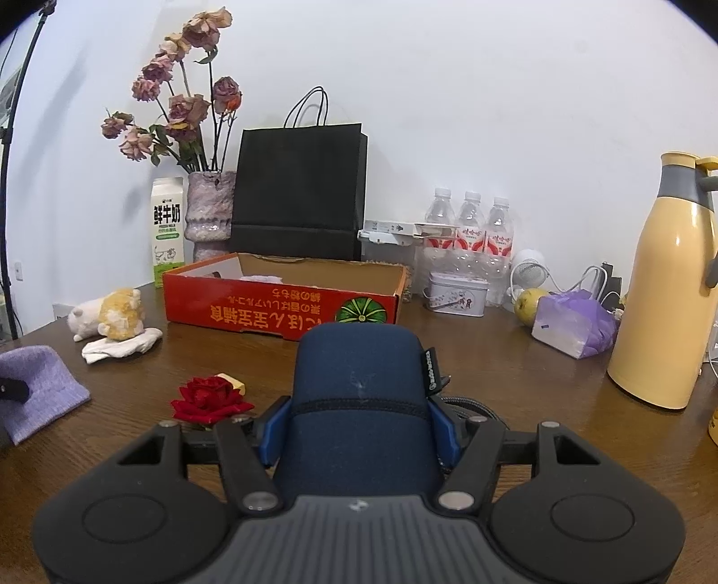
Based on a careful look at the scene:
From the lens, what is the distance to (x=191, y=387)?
8.53 inches

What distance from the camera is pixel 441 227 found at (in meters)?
0.530

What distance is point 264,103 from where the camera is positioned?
2.040ft

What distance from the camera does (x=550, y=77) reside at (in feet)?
1.638

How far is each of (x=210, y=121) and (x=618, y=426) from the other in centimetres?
90.4

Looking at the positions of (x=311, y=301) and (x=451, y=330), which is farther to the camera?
(x=451, y=330)

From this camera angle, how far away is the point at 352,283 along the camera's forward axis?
594mm

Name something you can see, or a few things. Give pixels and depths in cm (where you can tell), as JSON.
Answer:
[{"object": "dark blue case", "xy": [359, 395], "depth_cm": 12.4}, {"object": "small tan block", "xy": [234, 383]}]

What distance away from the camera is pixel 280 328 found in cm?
39.8

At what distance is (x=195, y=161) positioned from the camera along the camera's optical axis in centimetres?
57.4

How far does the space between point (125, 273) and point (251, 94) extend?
2.040 ft

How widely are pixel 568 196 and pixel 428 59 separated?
425mm

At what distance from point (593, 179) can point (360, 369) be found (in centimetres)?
75.7

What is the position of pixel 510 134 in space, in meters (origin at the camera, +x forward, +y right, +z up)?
(0.570, 0.316, 0.398)

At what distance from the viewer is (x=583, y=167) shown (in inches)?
21.93

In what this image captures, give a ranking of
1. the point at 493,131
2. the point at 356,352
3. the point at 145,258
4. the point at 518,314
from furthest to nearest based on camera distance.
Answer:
the point at 145,258, the point at 493,131, the point at 518,314, the point at 356,352

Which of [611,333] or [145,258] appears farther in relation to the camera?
[145,258]

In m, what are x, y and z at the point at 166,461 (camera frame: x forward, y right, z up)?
(0.065, -0.046, -0.033)
